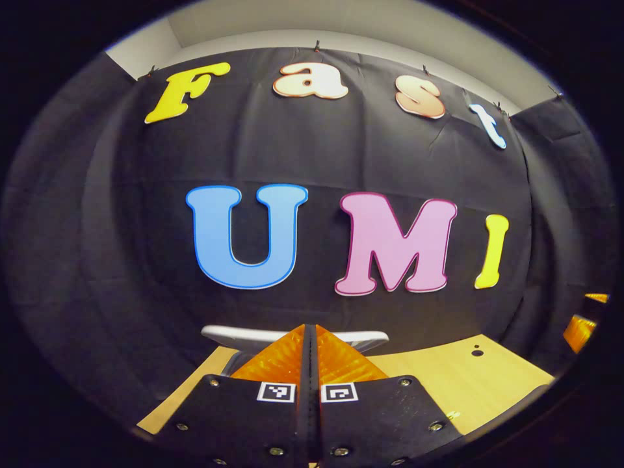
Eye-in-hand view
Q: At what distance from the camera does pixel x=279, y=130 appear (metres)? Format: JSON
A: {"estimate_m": 0.512}
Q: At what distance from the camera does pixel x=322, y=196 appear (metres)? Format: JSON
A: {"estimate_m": 0.526}
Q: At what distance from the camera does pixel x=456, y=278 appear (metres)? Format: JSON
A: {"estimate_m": 0.545}
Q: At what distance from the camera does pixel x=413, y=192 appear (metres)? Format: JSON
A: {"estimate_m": 0.527}
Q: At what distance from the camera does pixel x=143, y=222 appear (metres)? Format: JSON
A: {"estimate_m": 0.521}
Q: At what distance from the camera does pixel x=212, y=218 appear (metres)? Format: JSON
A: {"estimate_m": 0.520}
